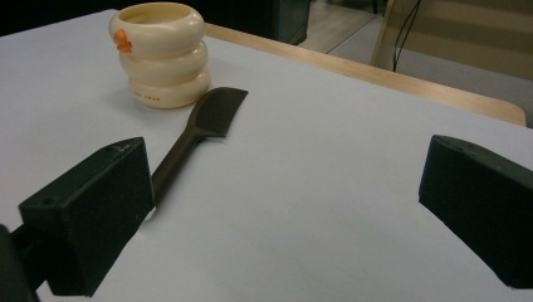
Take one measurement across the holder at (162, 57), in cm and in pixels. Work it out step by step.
Actual size ≈ 10.0 cm
Opposite edges: (119, 60), (207, 50)
Size in pixels = √((207 - 119)² + (60 - 50)²) = 89 px
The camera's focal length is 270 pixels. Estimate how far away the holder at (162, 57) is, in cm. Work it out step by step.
Distance from the camera = focal length × actual size / size in pixels = 270 × 10.0 / 89 = 30.3 cm
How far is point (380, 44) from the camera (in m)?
1.464
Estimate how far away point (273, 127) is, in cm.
32.3
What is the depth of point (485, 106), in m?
0.400
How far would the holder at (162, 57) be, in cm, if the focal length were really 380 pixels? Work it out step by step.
Distance from the camera = focal length × actual size / size in pixels = 380 × 10.0 / 89 = 42.7 cm
